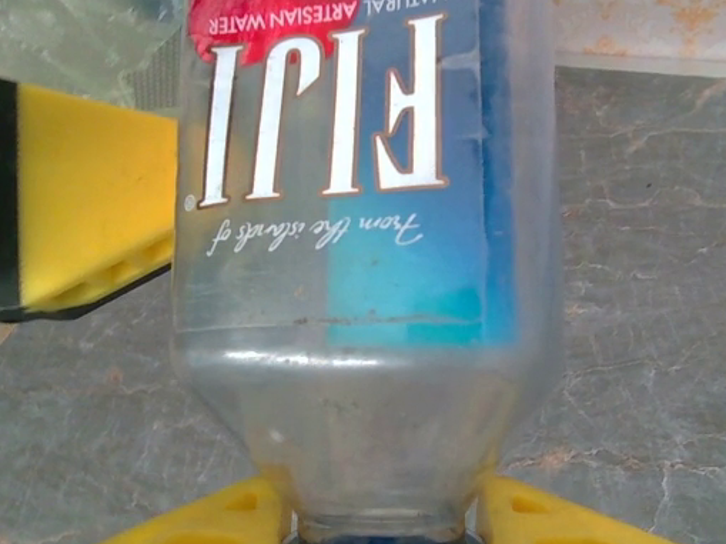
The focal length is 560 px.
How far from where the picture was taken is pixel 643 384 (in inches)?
13.01

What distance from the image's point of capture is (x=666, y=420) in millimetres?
315

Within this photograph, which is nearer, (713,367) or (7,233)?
(7,233)

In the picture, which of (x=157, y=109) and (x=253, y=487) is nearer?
(x=253, y=487)

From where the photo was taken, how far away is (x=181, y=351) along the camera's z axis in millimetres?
73

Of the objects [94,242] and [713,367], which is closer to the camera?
[94,242]

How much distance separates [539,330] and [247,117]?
0.151 feet

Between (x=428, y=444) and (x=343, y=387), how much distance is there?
13 millimetres

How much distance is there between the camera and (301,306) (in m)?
0.07

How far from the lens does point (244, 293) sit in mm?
70

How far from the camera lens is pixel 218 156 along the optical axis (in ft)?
0.24

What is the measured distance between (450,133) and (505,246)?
0.01 metres

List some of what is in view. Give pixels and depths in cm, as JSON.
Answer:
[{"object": "bottle", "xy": [357, 186], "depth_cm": 6.8}]

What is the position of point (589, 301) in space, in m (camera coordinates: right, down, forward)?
(0.156, 0.021, 0.374)

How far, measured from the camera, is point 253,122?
7.3 centimetres

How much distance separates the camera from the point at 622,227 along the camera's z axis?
0.40 meters

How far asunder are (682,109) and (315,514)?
0.48m

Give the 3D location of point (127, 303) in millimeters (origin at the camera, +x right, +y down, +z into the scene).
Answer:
(-227, 31, 548)
